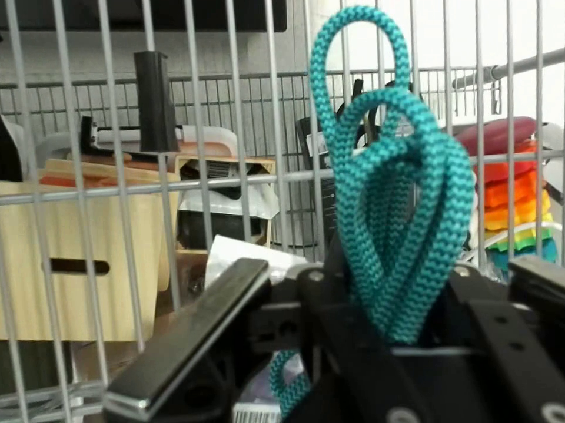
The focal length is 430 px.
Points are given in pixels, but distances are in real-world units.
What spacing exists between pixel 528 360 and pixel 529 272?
4.4 cm

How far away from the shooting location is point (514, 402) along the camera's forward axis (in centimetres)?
7.3

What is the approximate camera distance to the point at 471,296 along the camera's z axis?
112mm

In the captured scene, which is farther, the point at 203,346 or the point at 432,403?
the point at 203,346

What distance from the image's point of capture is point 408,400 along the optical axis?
7.2 cm

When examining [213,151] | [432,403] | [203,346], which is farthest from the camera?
[213,151]

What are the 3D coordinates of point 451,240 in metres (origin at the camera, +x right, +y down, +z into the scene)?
(0.040, 0.007, 0.102)

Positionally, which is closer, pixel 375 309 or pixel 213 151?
pixel 375 309

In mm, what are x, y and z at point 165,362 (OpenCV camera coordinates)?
(-24, 31, 89)

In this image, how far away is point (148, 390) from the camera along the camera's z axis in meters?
0.084

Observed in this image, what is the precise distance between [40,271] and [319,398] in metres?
0.418

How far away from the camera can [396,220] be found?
0.130 meters

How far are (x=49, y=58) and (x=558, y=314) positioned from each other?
92.2cm

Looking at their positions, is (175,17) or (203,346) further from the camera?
(175,17)

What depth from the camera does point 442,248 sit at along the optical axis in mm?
102

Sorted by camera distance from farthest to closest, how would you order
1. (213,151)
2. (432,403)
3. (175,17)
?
(175,17) > (213,151) > (432,403)

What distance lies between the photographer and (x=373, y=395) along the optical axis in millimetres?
74

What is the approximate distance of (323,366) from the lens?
0.343 feet

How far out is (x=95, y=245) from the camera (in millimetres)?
424

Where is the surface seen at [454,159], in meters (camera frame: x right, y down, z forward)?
(0.041, -0.013, 0.102)

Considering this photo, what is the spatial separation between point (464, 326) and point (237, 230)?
532 millimetres

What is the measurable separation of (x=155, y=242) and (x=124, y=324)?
0.284 feet

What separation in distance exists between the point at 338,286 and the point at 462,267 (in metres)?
0.042
